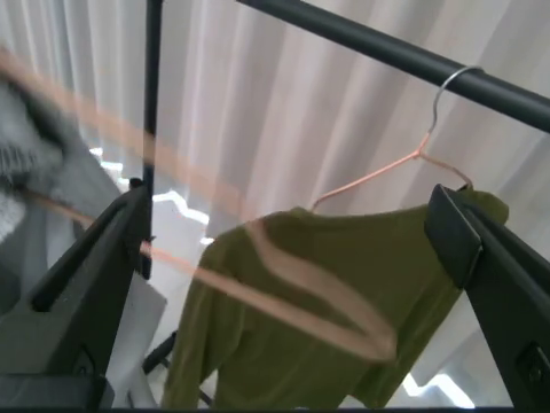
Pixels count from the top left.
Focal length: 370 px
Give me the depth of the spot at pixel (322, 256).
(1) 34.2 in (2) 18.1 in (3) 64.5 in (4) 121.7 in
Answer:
(2) 18.1 in
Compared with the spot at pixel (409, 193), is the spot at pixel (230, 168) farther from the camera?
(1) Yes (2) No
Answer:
(1) Yes
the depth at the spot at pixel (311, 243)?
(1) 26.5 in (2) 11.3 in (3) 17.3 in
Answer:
(3) 17.3 in
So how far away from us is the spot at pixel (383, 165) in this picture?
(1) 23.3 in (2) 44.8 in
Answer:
(2) 44.8 in
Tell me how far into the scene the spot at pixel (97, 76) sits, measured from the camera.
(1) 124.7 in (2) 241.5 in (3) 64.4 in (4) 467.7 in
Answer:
(3) 64.4 in
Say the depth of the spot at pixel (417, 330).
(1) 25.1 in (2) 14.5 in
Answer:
(1) 25.1 in
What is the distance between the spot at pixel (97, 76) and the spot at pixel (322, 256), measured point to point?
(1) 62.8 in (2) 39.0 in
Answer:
(1) 62.8 in
